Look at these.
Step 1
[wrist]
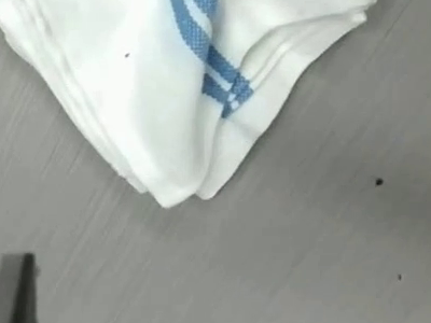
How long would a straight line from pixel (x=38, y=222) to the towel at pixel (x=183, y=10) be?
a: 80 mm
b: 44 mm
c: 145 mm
c
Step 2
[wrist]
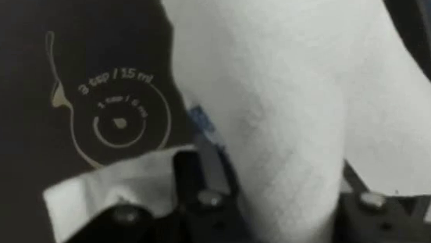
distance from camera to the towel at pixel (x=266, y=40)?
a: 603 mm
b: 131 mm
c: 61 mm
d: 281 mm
b
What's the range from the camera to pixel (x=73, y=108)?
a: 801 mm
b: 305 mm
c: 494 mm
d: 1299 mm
b
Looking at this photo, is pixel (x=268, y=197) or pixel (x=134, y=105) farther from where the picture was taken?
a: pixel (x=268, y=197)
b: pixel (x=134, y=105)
b
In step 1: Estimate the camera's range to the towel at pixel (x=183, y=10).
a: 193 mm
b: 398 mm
b
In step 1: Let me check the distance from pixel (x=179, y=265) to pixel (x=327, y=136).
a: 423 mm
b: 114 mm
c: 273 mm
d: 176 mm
b
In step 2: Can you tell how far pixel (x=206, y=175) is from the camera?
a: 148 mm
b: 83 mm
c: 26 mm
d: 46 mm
a
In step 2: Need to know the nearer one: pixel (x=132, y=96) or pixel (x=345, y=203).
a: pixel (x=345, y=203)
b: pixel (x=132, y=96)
a
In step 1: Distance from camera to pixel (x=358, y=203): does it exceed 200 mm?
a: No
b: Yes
b
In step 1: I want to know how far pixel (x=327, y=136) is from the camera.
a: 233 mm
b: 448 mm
b
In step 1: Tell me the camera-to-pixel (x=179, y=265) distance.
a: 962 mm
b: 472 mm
b
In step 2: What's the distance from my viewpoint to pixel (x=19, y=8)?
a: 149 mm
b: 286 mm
b
